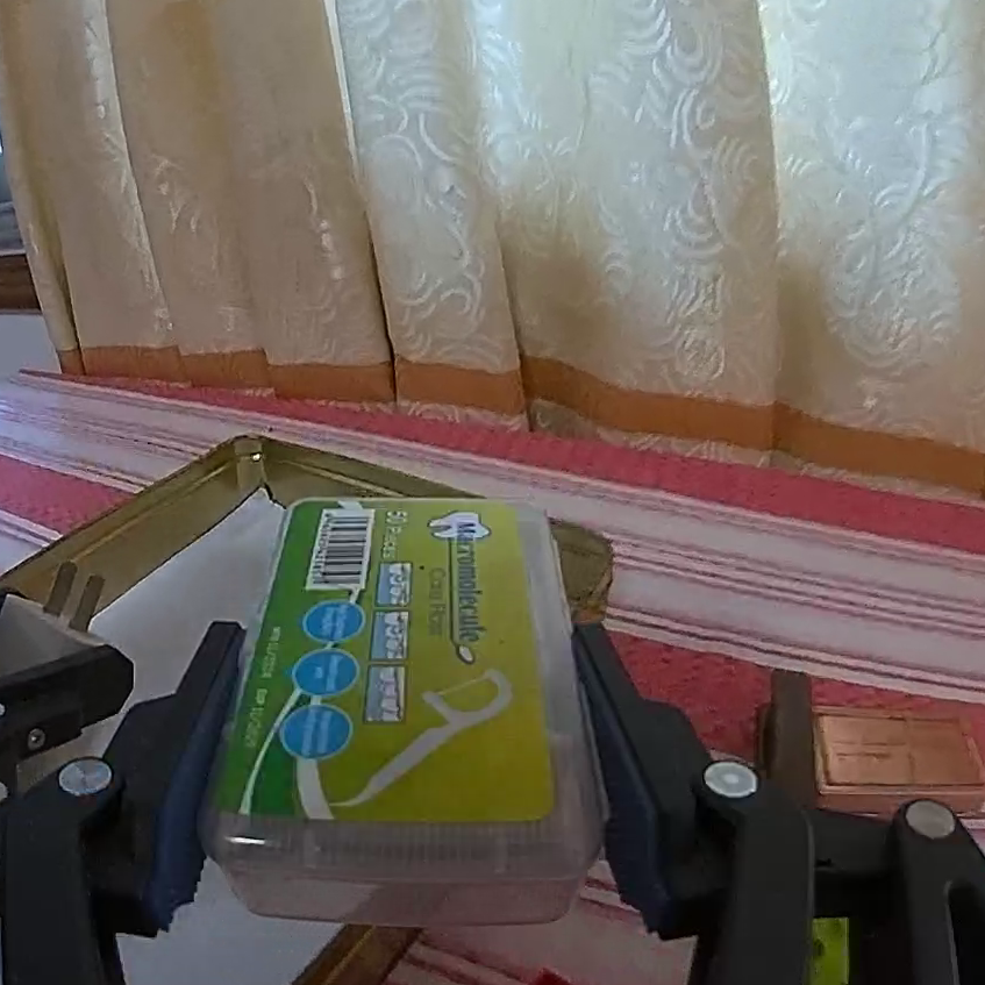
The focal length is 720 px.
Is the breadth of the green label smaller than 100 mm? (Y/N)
Y

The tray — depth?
Depth: 304 mm.

